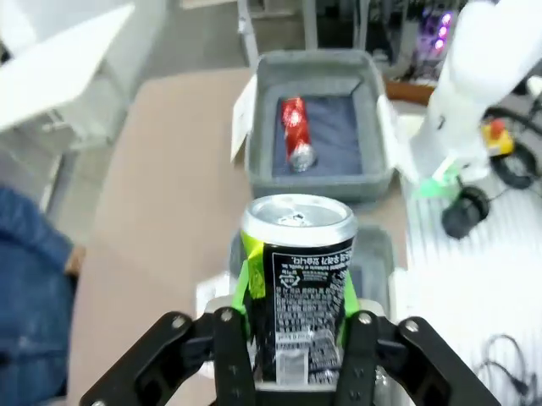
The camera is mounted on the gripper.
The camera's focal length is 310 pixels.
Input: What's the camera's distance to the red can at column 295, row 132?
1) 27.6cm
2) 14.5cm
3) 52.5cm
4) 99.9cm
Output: 3) 52.5cm
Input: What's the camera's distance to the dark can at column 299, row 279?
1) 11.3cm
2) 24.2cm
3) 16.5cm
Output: 1) 11.3cm
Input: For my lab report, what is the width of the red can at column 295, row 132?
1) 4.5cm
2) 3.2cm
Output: 1) 4.5cm
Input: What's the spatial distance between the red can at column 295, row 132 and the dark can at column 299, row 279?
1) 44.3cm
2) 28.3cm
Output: 1) 44.3cm
